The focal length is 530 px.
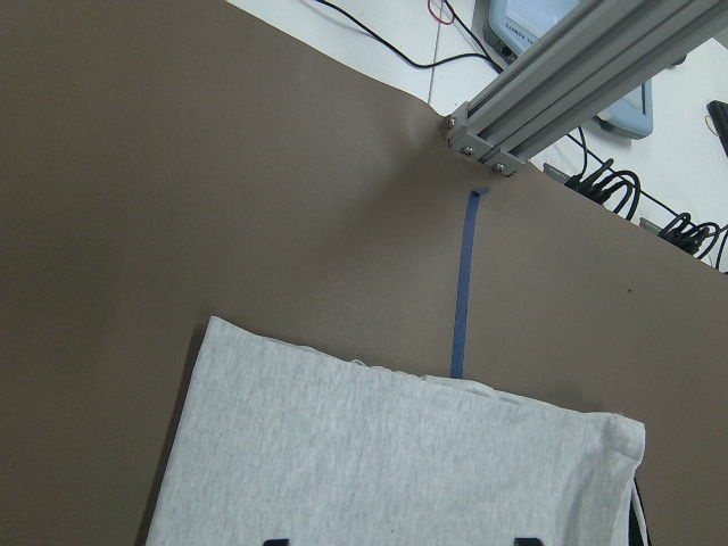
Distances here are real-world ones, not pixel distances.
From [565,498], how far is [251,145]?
1.075ft

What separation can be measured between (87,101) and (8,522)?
21.8cm

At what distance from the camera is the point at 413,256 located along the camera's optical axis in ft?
1.243

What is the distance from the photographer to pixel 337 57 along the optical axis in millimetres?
550

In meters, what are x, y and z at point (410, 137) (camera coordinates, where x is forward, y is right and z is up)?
(0.414, 0.036, 0.109)

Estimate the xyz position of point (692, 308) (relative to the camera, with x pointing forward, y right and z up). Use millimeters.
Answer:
(532, 330, -33)

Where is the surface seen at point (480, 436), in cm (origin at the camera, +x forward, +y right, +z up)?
(35.7, 7.8, -10.8)

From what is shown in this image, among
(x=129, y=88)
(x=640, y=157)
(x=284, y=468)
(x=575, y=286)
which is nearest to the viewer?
(x=284, y=468)

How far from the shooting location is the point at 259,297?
1.027 feet

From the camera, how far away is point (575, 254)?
46.9 cm

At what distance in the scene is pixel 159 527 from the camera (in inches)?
9.83

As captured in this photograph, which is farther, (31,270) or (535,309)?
(535,309)

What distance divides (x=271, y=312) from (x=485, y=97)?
0.228 m

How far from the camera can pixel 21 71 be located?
0.288 meters

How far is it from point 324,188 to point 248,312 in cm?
10.5

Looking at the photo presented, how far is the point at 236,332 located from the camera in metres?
0.295

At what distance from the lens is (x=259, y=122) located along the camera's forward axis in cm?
35.2

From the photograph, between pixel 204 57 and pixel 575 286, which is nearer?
pixel 204 57

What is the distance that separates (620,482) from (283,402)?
27.6cm

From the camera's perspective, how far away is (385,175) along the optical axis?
1.279 feet

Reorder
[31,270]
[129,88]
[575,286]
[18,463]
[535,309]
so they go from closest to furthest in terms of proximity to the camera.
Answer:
1. [18,463]
2. [31,270]
3. [129,88]
4. [535,309]
5. [575,286]

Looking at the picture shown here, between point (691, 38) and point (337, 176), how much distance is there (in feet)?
0.743

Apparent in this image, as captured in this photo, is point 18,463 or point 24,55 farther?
point 24,55
